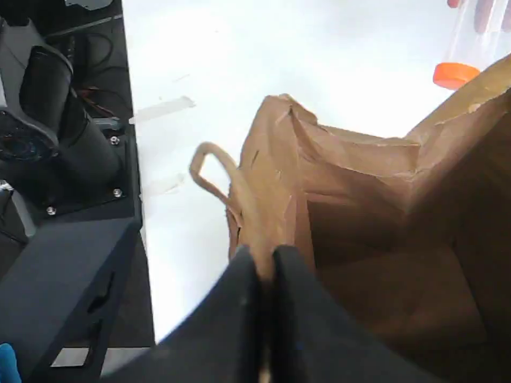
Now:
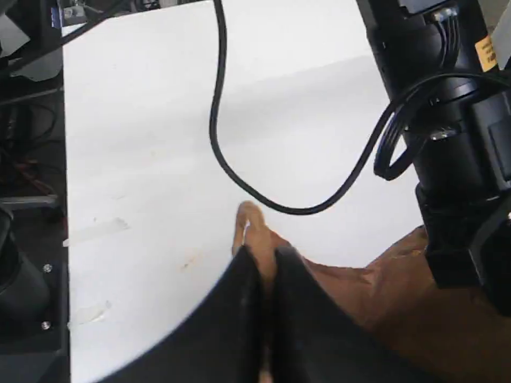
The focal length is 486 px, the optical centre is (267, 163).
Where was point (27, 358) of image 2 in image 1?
[100, 226]
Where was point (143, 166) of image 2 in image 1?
[207, 45]
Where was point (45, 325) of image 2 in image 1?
[117, 193]
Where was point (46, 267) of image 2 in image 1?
[113, 139]
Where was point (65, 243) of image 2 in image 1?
[131, 120]
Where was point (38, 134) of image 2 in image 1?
[96, 62]
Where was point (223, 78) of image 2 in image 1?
out of view
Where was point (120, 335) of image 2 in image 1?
[194, 206]
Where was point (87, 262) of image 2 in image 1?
[155, 139]
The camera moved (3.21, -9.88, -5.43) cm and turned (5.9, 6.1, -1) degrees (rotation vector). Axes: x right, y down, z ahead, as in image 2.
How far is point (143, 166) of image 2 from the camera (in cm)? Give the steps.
Same point in image 1: (207, 45)
Lens distortion: small
With the camera's turn undone = (207, 45) rotated by (-5.9, -6.1, 1) degrees = (157, 94)
Disparity in y = 94 - 166 = -72 px
Pixels from centre = 94 - 163 = -69 px
Depth = (focal length · move down - pixels from centre · move ahead) / disparity = (486 · (-9.88) - (-69) · (-5.43)) / (-72) = (-4801.68 - 374.67) / (-72) = -5176.35 / (-72) = 71.9 cm
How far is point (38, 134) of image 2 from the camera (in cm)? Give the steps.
Same point in image 1: (96, 62)
Lens distortion: small
With the camera's turn undone = (96, 62) rotated by (-5.9, -6.1, 1) degrees = (40, 107)
Disparity in y = 107 - 134 = -27 px
Pixels from centre = 107 - 163 = -56 px
Depth = (focal length · move down - pixels from centre · move ahead) / disparity = (486 · (-9.88) - (-56) · (-5.43)) / (-27) = (-4801.68 - 304.08) / (-27) = -5105.76 / (-27) = 189.1 cm
